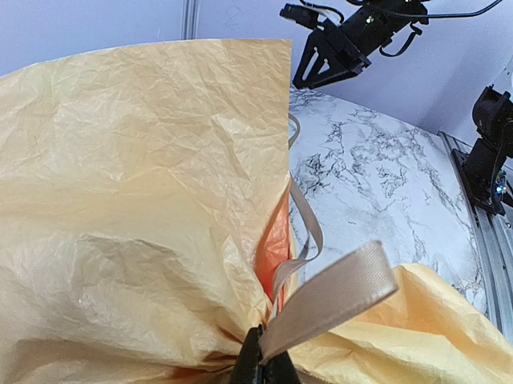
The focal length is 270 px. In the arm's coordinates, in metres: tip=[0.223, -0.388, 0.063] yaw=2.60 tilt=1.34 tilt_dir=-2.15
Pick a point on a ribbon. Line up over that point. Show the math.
Ribbon: pixel (337, 300)
Where the gripper would land: (249, 372)
Gap right in the image ≈ 0.010 m
Gap up in the image ≈ -0.009 m (measured parallel to the ground, though from here the point appears above the landing spot)
Image right, in the arm's axes = (cos(yaw), sin(yaw)) = (cos(2.60), sin(2.60)) = (-0.857, 0.516)
Image up, in the arm's axes = (-sin(yaw), cos(yaw)) = (-0.516, -0.857)
Move = gap right × image right + gap up × image up = 0.010 × (-0.857, 0.516) + (-0.009) × (-0.516, -0.857) = (-0.004, 0.013) m
Target = tip + move = (0.223, -0.388) + (-0.004, 0.013) = (0.219, -0.375) m
Distance to move = √((-0.004)² + 0.013²) = 0.014 m
Lined up before the move (within 0.02 m)? 0.014 < 0.02, so yes
